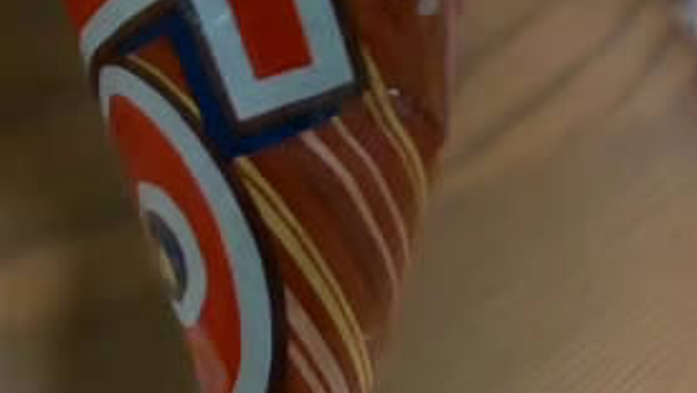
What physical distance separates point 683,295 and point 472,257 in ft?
0.448

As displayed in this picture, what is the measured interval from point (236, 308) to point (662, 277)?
0.955 feet

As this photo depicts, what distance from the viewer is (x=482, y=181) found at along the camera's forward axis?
247mm

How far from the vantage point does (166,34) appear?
0.219 ft

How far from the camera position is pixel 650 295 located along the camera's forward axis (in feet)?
1.059

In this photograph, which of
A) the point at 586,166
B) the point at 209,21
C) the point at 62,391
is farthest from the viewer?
the point at 586,166

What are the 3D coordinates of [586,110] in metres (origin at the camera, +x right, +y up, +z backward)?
(0.078, 0.028, -0.281)

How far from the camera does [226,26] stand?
6.6 cm

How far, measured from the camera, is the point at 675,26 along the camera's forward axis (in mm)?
317

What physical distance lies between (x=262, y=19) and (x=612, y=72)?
24.5 cm

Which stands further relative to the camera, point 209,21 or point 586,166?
point 586,166

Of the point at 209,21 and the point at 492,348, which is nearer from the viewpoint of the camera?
the point at 209,21

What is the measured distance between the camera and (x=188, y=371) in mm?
182

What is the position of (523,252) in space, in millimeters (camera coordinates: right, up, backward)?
(54, -18, -264)

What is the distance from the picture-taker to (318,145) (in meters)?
0.068

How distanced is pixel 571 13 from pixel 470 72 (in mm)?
53

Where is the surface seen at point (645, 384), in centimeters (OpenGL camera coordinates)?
(11.4, -7.3, -32.6)

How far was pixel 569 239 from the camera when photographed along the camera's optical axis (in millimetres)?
281

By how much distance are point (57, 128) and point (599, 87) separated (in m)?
0.191

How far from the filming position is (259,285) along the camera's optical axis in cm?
6.8

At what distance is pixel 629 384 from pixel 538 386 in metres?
0.060

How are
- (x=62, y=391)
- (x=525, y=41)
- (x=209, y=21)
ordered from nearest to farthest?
1. (x=209, y=21)
2. (x=62, y=391)
3. (x=525, y=41)

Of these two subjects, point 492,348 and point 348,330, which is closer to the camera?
point 348,330
